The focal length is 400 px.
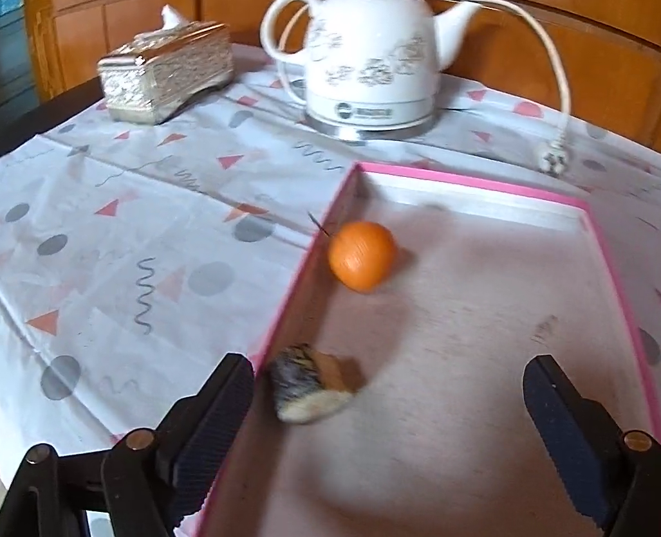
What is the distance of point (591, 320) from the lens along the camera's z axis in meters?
0.207

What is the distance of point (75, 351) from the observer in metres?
0.200

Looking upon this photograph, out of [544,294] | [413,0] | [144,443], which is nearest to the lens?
[144,443]

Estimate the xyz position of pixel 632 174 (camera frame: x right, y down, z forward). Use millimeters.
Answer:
(346, -107, 350)

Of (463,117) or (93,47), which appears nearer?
(463,117)

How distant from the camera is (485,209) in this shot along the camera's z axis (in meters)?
0.282

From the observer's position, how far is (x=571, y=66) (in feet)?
1.211

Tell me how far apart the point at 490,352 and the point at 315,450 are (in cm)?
10.5

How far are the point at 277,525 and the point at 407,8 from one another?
15.90 inches

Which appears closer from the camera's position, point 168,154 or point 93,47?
point 168,154

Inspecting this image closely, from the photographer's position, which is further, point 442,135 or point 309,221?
point 442,135

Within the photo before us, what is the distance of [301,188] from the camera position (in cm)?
31.7

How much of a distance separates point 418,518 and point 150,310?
187mm

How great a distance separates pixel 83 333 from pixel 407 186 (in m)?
0.251

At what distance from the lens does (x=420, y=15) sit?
31.7cm

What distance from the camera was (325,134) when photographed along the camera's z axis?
39.9cm

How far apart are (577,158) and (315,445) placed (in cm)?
40.9

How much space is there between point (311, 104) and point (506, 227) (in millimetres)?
244

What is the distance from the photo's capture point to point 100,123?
45.9 cm

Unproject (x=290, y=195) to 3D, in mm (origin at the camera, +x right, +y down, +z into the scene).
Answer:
(-32, -57, 310)

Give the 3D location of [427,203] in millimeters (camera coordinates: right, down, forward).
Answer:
(73, -50, 293)

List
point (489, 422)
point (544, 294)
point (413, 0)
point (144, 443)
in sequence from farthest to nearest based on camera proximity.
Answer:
point (413, 0)
point (544, 294)
point (489, 422)
point (144, 443)

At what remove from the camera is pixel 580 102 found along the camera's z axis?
390 millimetres
